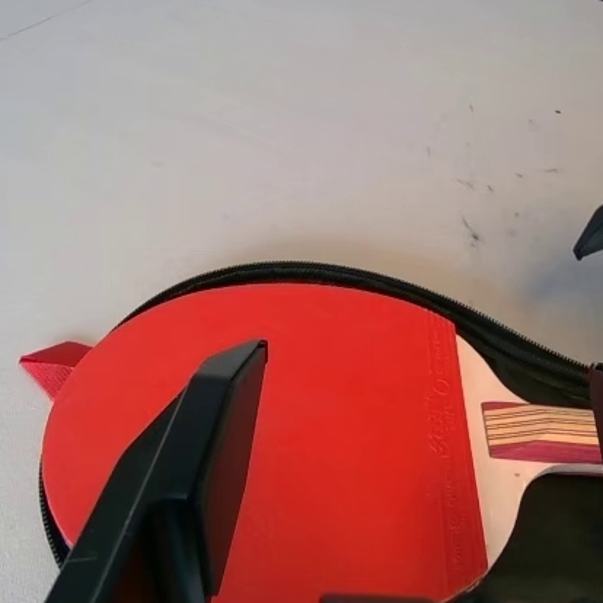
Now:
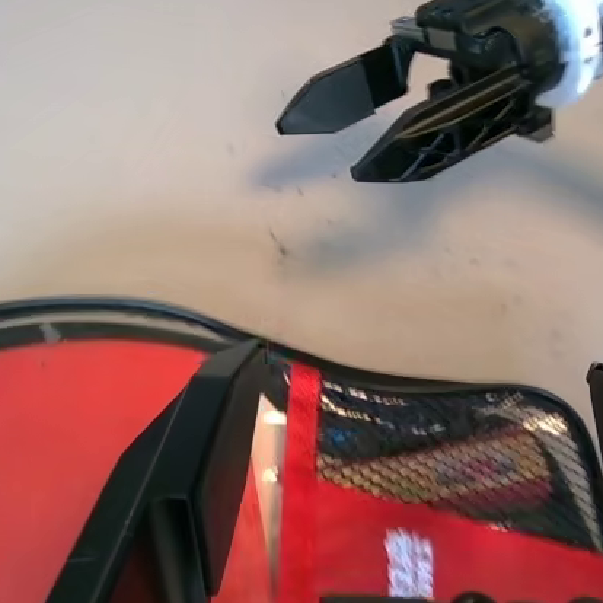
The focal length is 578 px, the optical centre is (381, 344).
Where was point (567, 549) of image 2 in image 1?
out of view
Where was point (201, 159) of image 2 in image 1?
[406, 156]
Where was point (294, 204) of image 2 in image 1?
[486, 198]
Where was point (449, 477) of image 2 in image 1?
out of view
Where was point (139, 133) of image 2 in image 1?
[355, 133]
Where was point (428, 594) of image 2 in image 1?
out of view
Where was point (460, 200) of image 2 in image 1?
out of view
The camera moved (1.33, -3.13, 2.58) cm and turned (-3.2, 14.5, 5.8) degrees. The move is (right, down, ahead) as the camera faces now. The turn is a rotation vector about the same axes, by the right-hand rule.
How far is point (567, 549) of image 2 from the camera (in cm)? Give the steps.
Match in image 1: out of view, so can't triangulate
Estimated depth ≈ 20.9 cm
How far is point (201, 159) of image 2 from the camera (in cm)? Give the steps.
Match in image 1: (406, 156)
Lens distortion: small
Without the rotation = (406, 156) rotated by (3.2, -14.5, -5.8) degrees = (235, 120)
Disparity in y = 120 − 159 = -39 px
Pixels from centre = 120 − 344 = -224 px
Depth = (focal length × move down − pixels from centre × move ahead) / disparity = (578 × (-3.13) − (-224) × 2.58) / (-39) = (-1809.14 − (-577.92)) / (-39) = -1231.22 / (-39) = 31.6 cm
